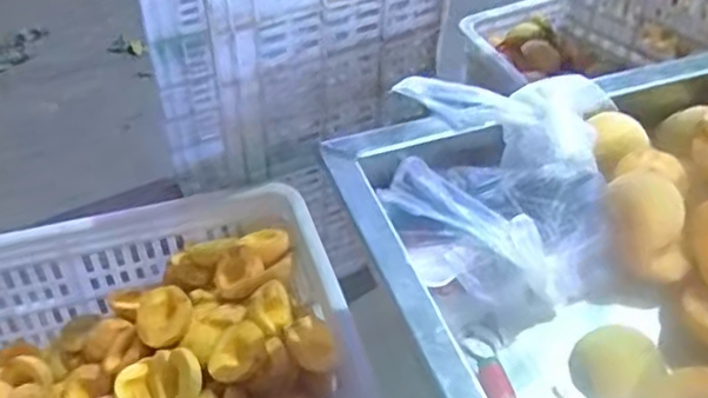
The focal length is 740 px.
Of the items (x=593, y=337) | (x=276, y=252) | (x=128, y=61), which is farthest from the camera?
(x=128, y=61)

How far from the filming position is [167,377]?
2.251ft

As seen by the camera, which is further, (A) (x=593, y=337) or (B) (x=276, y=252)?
(B) (x=276, y=252)

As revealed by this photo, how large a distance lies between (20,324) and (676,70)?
0.73 m

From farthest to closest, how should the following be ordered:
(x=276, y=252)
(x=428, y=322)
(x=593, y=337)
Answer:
(x=276, y=252)
(x=593, y=337)
(x=428, y=322)

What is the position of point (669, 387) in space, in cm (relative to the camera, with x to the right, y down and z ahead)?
(20.0, 12.0, 48.2)

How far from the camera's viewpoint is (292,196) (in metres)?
0.81

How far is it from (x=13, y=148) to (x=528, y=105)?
97.0cm

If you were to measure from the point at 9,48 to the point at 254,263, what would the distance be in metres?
0.99

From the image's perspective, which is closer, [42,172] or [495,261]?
[495,261]

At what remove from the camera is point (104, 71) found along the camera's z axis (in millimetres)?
1433

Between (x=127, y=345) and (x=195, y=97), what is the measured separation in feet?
1.62

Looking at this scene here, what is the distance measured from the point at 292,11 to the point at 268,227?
0.24 m

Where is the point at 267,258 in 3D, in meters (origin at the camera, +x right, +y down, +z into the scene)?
(-0.093, 0.064, 0.790)

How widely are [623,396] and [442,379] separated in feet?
0.42

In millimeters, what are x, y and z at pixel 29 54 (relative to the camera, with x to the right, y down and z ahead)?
(-649, -289, 1456)

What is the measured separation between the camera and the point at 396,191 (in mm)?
596

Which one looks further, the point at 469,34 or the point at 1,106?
the point at 1,106

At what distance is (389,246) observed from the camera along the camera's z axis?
0.52m

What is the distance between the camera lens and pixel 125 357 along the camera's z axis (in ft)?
2.39

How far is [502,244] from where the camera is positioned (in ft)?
1.77

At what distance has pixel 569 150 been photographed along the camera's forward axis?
0.59m

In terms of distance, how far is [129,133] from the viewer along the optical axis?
1.30m
